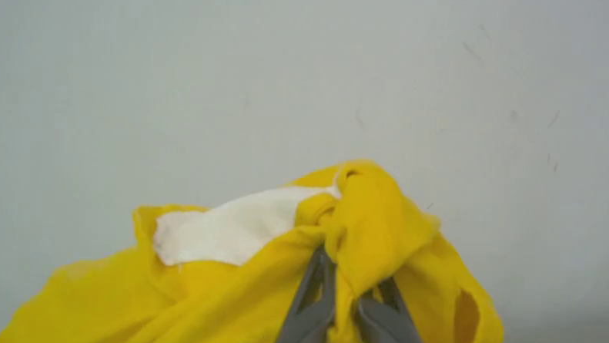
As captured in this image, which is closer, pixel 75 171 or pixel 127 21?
pixel 127 21

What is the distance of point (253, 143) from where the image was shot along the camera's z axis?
431 mm

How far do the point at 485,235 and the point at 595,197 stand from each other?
0.577 ft

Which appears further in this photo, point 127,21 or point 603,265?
point 603,265

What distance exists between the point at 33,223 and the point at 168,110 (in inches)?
7.91

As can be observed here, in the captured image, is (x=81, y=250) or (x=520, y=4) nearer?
(x=520, y=4)

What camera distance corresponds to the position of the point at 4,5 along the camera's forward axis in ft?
1.21

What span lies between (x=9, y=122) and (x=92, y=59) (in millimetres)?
106

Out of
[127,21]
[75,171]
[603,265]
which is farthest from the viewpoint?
[603,265]

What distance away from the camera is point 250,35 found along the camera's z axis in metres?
0.39

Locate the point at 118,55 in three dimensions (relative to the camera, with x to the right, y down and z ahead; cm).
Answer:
(-17.3, -10.8, 39.0)

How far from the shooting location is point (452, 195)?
0.47m

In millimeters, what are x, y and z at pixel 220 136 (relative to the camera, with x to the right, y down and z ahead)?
(-88, -37, 425)

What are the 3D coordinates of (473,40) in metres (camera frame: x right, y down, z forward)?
(0.182, -0.143, 0.400)

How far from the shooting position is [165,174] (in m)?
0.44

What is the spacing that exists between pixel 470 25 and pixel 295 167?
24.6 cm

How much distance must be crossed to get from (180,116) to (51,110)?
0.12m

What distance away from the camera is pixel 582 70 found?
419mm

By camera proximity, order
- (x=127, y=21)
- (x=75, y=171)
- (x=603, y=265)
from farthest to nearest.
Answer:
(x=603, y=265), (x=75, y=171), (x=127, y=21)

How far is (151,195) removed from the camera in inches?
17.59

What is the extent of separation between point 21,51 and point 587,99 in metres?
0.61

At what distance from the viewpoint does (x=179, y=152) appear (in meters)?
0.43

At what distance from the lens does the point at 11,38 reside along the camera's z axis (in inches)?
14.87
